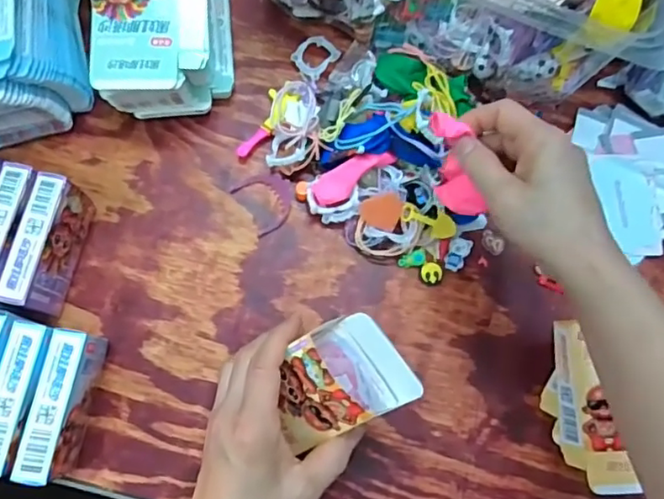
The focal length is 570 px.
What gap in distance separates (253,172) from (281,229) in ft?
0.182

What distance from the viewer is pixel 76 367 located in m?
0.375

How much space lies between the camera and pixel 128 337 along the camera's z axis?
443mm

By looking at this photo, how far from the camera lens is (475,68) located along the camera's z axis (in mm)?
505

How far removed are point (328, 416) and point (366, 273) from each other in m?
0.137

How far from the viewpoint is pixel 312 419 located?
14.75 inches

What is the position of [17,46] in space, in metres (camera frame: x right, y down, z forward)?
(-0.227, -0.146, 0.405)

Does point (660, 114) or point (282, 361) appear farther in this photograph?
point (660, 114)

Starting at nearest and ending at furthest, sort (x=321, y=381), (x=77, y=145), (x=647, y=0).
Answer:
(x=321, y=381) → (x=647, y=0) → (x=77, y=145)

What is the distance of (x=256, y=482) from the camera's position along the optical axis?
0.343 m

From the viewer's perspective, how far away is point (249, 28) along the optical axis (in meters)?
0.519

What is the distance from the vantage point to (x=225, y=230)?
0.469 meters

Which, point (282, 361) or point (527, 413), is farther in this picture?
point (527, 413)

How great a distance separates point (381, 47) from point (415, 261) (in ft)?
0.661

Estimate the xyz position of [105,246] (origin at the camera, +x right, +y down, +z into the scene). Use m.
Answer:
(-0.181, -0.003, 0.460)

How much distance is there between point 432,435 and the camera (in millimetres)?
443

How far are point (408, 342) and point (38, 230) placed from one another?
0.934ft

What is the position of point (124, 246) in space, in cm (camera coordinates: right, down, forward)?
(-16.6, -0.3, 46.1)

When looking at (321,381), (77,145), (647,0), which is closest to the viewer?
(321,381)

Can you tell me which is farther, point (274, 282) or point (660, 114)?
point (660, 114)

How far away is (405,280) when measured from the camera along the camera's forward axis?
1.551 feet

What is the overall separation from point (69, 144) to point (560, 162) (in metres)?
0.381

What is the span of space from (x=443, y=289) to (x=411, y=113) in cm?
14.6
